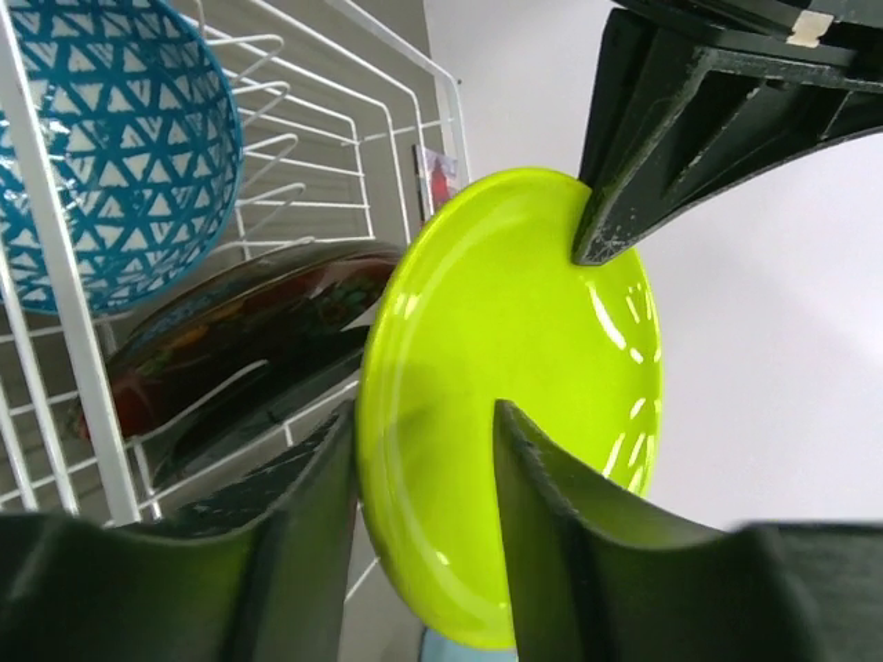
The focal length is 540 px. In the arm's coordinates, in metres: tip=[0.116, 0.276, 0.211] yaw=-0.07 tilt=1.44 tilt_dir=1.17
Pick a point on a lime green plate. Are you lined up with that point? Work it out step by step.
Lime green plate: at (489, 316)
Spot straight below the gripper: (424, 409)
Offset right in the picture ≈ 0.020 m
Offset up in the picture ≈ 0.033 m
Picture right, in the arm's axes = (cos(yaw), sin(yaw)) = (cos(-0.07), sin(-0.07)) = (0.998, -0.070)
Picture up, in the arm's axes = (-sin(yaw), cos(yaw)) = (0.070, 0.998)
Move = offset right × picture right + offset up × picture up = 0.020 × (0.998, -0.070) + 0.033 × (0.070, 0.998) = (0.022, 0.032) m
Goal = tip + move = (0.116, 0.276) + (0.022, 0.032) = (0.138, 0.308) m
Distance to move = √(0.022² + 0.032²) = 0.039 m
Lined up (within 0.02 m)? 0.039 ≥ 0.02, so no
